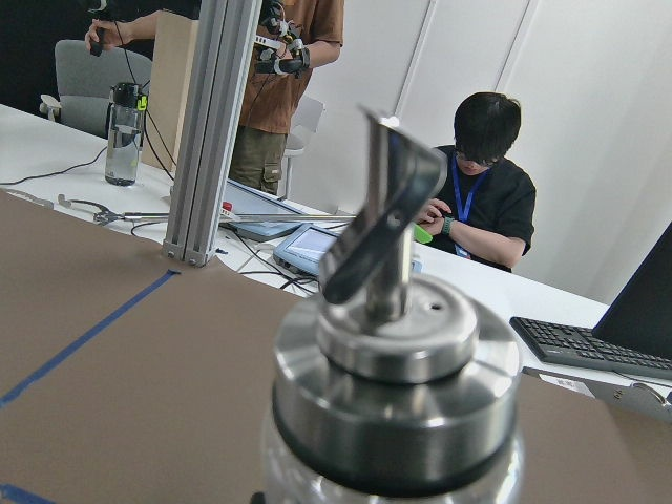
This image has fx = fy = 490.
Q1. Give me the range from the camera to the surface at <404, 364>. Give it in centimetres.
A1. 17 cm or so.

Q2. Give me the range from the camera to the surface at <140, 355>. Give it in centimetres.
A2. 49 cm or so.

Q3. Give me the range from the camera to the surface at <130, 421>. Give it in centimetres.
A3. 42 cm or so.

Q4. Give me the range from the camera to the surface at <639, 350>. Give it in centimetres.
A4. 75 cm or so.

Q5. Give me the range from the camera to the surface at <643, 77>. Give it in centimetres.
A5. 216 cm or so.

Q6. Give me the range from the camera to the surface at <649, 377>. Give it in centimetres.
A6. 98 cm or so.

